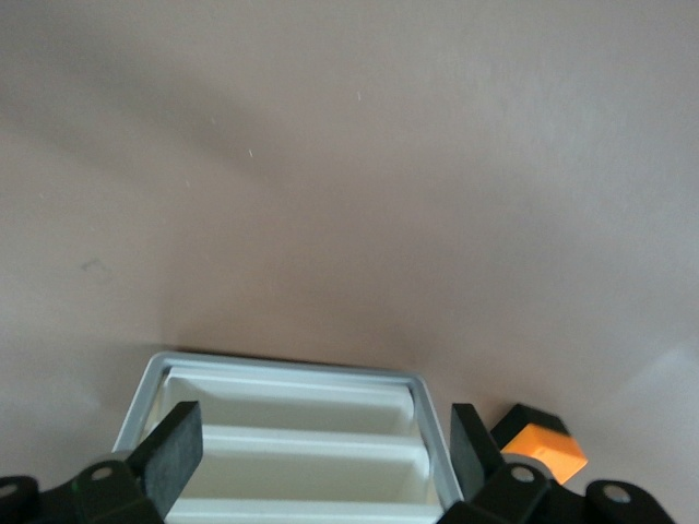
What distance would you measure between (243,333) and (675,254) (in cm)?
43.6

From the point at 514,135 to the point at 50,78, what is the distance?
13.82 inches

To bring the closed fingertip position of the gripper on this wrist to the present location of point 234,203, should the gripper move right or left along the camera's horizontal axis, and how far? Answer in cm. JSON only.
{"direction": "left", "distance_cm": 9.0}

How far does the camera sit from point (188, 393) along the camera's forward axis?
42.3 centimetres

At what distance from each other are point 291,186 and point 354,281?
4.32 inches

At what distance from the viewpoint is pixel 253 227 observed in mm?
369

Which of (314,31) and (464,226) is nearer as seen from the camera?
(314,31)

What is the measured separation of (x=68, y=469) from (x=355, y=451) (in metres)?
0.383

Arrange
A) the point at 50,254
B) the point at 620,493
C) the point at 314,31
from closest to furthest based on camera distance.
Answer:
the point at 620,493
the point at 314,31
the point at 50,254

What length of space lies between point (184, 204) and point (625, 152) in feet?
1.232

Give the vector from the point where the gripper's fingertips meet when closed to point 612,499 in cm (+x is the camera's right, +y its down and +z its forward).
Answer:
(6.8, -1.0, -7.1)

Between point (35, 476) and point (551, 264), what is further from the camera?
point (35, 476)

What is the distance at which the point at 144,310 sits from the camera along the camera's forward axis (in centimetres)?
40.6

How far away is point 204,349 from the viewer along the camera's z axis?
1.428 feet

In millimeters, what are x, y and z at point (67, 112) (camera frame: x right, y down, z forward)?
(-212, -114, 311)

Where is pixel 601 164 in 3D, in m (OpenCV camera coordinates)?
(0.213, -0.088, 0.360)

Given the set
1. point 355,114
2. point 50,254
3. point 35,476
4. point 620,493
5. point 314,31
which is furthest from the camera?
point 35,476

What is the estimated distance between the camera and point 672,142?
1.161 feet

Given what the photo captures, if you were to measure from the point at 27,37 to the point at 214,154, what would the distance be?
0.138 metres

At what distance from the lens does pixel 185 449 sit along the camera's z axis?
0.135 meters

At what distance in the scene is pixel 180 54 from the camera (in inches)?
11.70

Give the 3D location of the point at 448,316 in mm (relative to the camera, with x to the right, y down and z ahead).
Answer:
(98, 51, 434)

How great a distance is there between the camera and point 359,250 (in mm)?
388

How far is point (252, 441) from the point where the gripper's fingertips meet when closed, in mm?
242

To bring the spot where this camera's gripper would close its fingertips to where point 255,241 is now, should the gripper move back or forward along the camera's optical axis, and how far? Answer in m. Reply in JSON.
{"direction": "forward", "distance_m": 0.212}

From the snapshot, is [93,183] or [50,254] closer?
[93,183]

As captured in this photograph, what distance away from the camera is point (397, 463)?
15.97 inches
